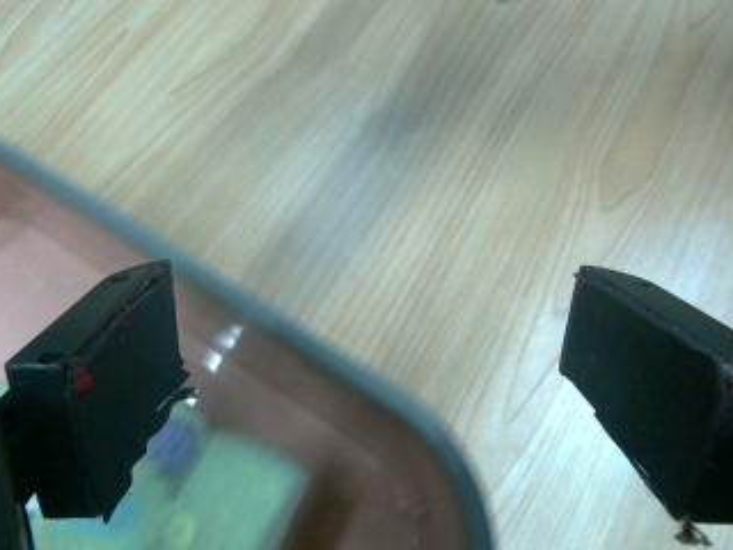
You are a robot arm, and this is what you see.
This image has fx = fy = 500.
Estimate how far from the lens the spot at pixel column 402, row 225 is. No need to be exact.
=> 23 centimeters.
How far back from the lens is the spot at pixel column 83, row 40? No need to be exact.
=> 28 centimeters.
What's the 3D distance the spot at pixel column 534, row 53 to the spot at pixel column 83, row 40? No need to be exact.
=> 26 centimeters.
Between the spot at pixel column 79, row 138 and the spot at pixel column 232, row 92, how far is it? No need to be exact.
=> 9 centimeters.
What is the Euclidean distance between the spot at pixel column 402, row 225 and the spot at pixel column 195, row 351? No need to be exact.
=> 11 centimeters.
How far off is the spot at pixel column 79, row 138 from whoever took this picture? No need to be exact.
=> 25 centimeters.
